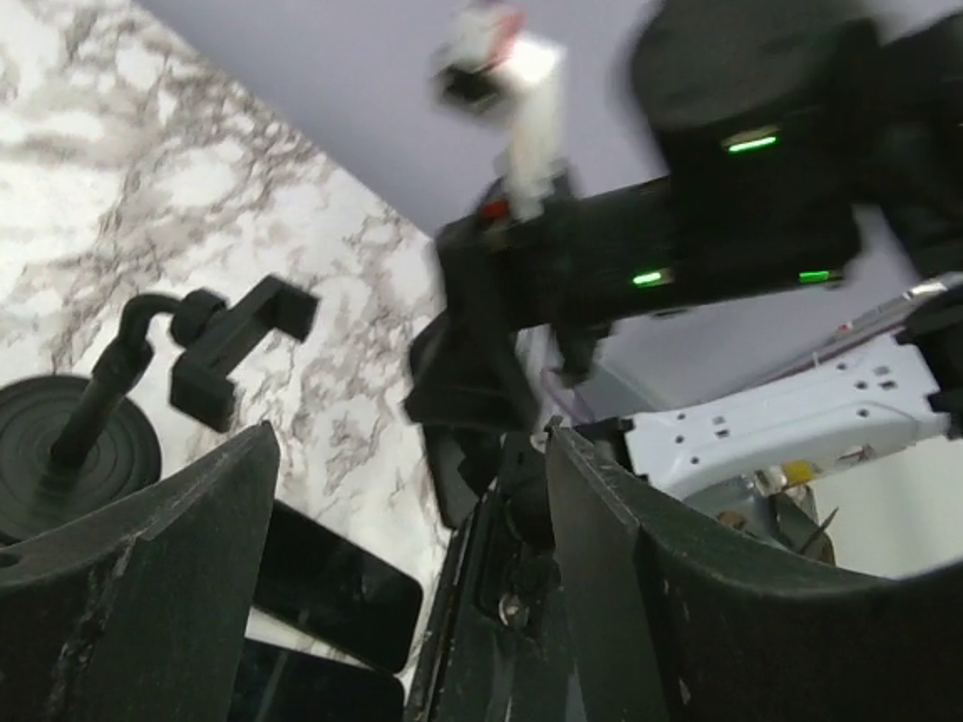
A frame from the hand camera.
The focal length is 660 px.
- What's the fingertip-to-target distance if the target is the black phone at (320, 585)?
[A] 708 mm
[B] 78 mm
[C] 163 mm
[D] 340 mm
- D
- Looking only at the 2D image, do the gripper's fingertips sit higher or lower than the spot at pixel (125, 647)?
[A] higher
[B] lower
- A
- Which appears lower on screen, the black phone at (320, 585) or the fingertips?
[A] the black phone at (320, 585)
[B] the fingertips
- A
